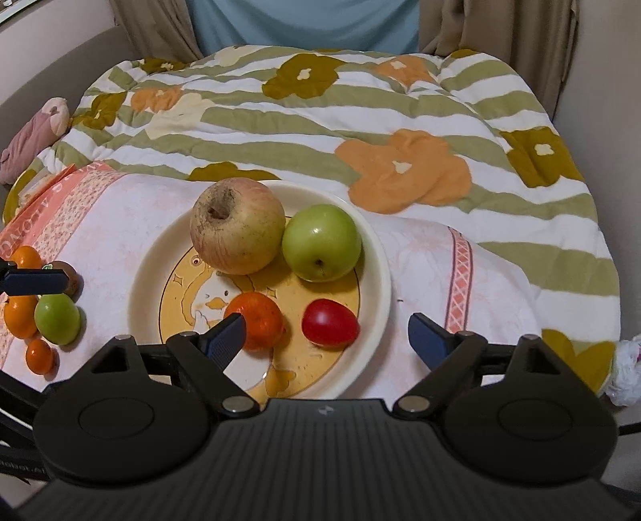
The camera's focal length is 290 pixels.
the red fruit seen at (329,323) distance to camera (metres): 0.181
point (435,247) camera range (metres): 0.241
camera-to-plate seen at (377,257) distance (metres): 0.201
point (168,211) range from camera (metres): 0.299
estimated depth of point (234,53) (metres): 1.015
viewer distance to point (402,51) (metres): 1.121
